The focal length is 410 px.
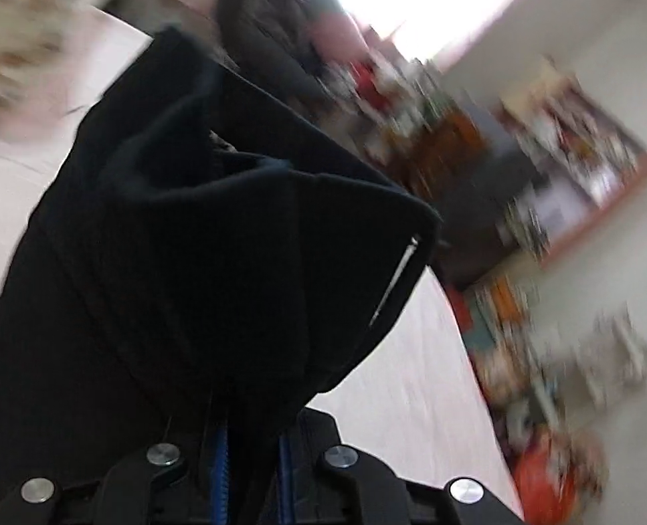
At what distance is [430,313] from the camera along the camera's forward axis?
102.3cm

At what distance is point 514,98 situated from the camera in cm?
285.6

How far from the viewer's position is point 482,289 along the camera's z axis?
2.406 m

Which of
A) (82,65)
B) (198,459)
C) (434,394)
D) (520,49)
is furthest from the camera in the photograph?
(520,49)

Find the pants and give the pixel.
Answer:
(203,253)

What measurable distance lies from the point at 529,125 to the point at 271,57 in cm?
220.2

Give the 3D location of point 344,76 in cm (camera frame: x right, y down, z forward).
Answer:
(14.1, -98.4, 204.5)

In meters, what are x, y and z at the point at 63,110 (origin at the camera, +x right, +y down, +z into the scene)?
(-0.381, -0.236, 0.501)

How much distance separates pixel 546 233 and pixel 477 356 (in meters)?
1.014

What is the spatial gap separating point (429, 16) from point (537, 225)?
4.926 feet

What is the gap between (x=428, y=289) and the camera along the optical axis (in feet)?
3.640

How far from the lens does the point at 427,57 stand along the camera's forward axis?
244.9 cm

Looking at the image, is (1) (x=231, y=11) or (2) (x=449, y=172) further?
(2) (x=449, y=172)

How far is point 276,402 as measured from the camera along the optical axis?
0.093 m

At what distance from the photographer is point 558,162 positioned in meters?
2.534

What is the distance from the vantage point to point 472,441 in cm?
78.6

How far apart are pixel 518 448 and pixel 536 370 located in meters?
0.494
